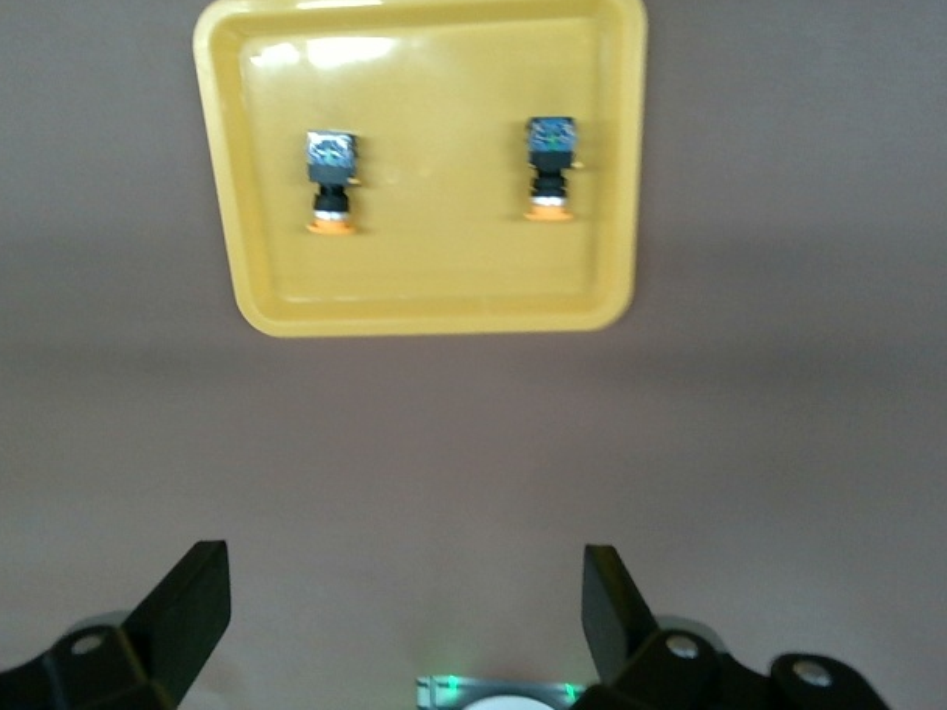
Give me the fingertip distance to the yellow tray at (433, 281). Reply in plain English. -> Distance from the fingertips to the yellow tray at (433, 281): 15.1 inches.
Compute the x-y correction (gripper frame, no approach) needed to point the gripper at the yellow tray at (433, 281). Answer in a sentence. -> It's 0.1 inches left and 2.6 inches up in the gripper's frame.
